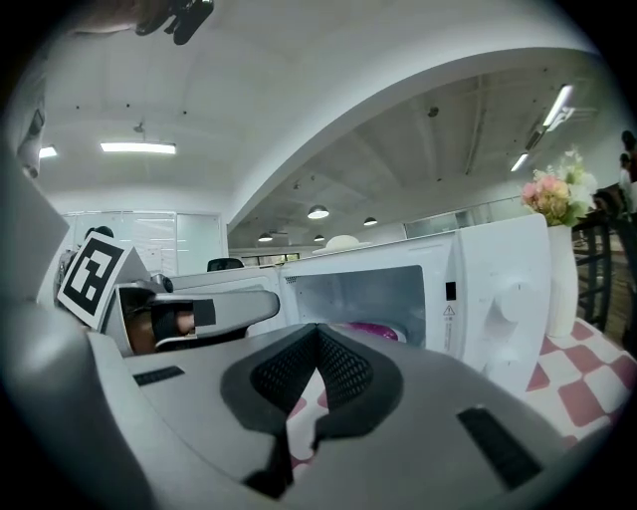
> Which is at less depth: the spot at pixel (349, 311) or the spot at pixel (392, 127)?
The spot at pixel (349, 311) is the nearer one.
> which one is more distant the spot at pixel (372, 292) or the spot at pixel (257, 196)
The spot at pixel (257, 196), I'd say.
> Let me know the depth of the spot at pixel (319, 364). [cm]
It's 9.6 cm away.
